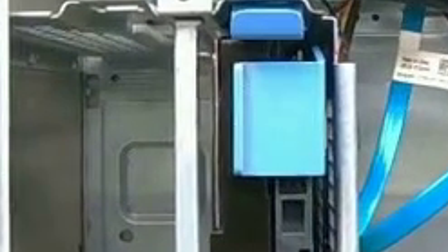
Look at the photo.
(1) will need to grip the bright blue plastic block at <278, 96>, how wide is it
Solution: Approximately 0.8 inches.
